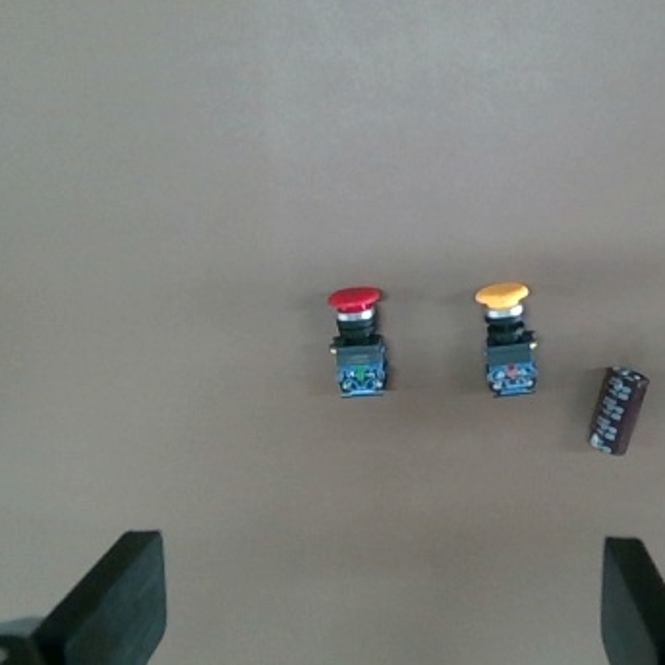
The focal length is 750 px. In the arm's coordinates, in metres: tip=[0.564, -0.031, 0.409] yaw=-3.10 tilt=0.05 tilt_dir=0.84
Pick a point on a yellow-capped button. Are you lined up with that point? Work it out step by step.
Yellow-capped button: at (501, 294)
Going straight down, the gripper lands at: (439, 280)
Offset right in the image ~ 0.046 m
Offset up in the image ~ -0.007 m
Image right, in the arm's axes = (cos(yaw), sin(yaw)) = (cos(-3.10), sin(-3.10)) = (-0.999, -0.042)
Image up, in the arm's axes = (-sin(yaw), cos(yaw)) = (0.042, -0.999)
Move = offset right * image right + offset up * image up = 0.046 * (-0.999, -0.042) + (-0.007) * (0.042, -0.999) = (-0.046, 0.005) m
Target = tip + move = (0.564, -0.031) + (-0.046, 0.005) = (0.518, -0.026) m
Distance to move = sqrt((-0.046)**2 + 0.005**2) = 0.046 m
Lined up (within 0.02 m)? 0.046 >= 0.02, so no
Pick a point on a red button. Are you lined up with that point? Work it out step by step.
Red button: at (354, 298)
Going straight down, the gripper lands at: (439, 280)
Offset right in the image ~ -0.061 m
Offset up in the image ~ -0.009 m
Image right, in the arm's axes = (cos(yaw), sin(yaw)) = (cos(-3.10), sin(-3.10)) = (-0.999, -0.042)
Image up, in the arm's axes = (-sin(yaw), cos(yaw)) = (0.042, -0.999)
Move = offset right * image right + offset up * image up = -0.061 * (-0.999, -0.042) + (-0.009) * (0.042, -0.999) = (0.061, 0.012) m
Target = tip + move = (0.564, -0.031) + (0.061, 0.012) = (0.625, -0.019) m
Distance to move = sqrt(0.061**2 + 0.012**2) = 0.062 m
Lined up (within 0.02 m)? 0.062 >= 0.02, so no
